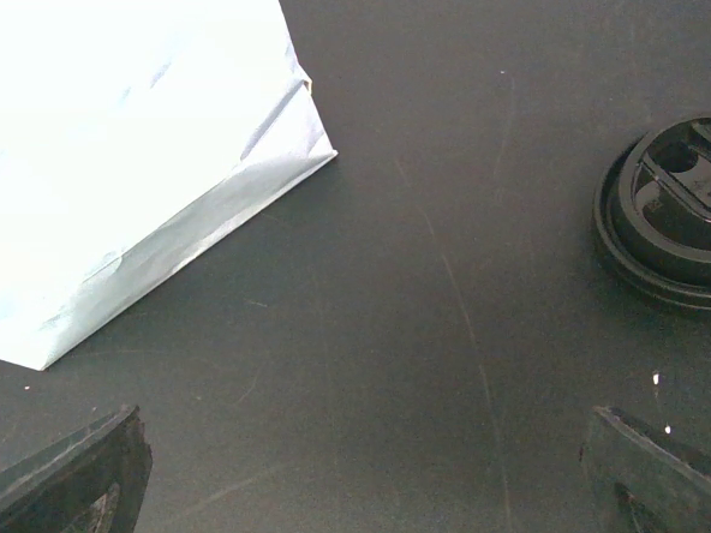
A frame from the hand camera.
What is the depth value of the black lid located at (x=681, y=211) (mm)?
187 millimeters

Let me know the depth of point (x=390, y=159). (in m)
0.279 meters

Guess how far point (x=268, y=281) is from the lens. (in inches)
10.1 inches

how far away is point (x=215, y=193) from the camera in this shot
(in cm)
23.3 centimeters

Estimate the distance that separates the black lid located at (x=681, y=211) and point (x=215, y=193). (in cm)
20.5 centimeters

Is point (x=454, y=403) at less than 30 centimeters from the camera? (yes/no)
Yes

